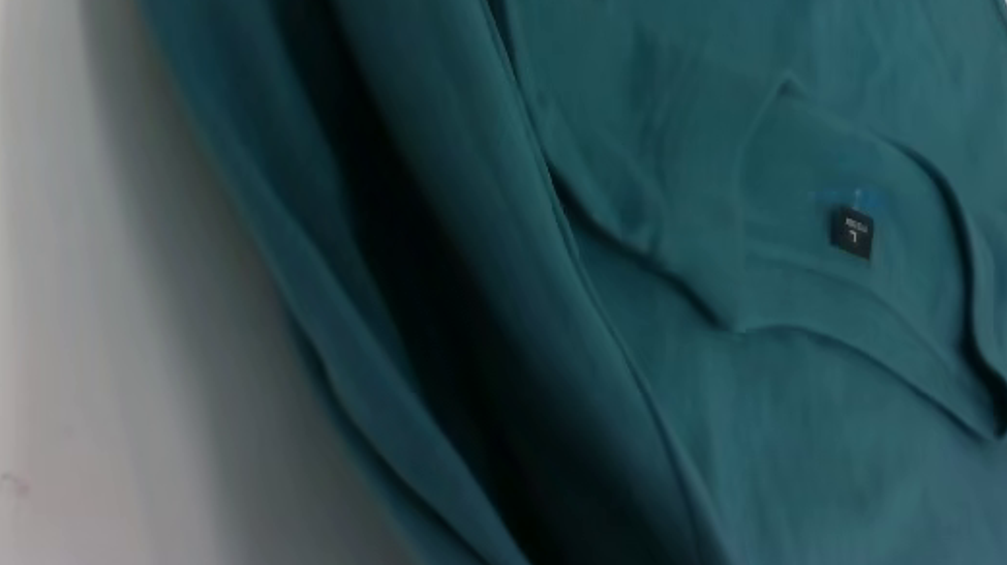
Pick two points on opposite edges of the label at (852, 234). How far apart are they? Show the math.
True span ≈ 1.5 cm
Opposite edges: (852, 206), (852, 254)
Span in the image = 254 - 206 = 48 px
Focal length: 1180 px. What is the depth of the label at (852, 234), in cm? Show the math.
Depth = focal length * true span / span in the image = 1180 * 1.5 / 48 = 36.9 cm
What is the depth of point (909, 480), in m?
0.354
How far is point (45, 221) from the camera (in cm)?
20.4
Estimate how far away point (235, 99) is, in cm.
23.6
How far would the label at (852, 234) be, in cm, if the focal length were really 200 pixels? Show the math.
Depth = focal length * true span / span in the image = 200 * 1.5 / 48 = 6.2 cm
